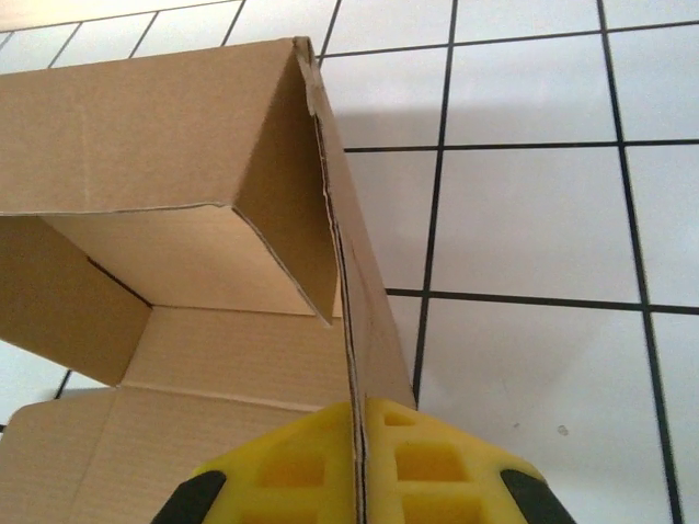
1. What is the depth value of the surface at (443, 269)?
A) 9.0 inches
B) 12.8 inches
A) 9.0 inches
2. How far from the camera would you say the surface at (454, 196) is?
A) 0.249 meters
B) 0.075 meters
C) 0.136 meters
A) 0.249 meters
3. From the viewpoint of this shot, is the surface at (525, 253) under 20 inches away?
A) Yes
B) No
A) Yes
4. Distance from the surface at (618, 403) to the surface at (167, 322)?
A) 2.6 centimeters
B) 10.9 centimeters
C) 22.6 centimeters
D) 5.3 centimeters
C) 22.6 centimeters
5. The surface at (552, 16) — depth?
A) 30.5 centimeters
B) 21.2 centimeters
A) 30.5 centimeters
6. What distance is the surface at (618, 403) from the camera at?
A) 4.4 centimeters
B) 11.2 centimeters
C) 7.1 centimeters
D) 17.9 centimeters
D) 17.9 centimeters
